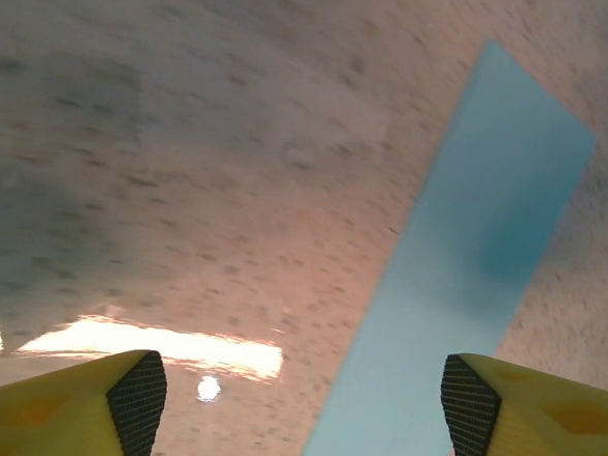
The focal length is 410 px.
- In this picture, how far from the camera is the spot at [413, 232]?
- Maybe 162 millimeters.
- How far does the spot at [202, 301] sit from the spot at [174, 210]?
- My estimate is 31 millimeters.
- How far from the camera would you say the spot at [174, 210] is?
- It's 116 millimeters away.
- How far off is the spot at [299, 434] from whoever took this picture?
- Around 163 millimeters.
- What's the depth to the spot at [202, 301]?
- Approximately 127 millimeters.
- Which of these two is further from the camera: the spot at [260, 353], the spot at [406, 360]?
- That's the spot at [406, 360].
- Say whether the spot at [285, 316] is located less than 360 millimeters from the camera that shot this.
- yes
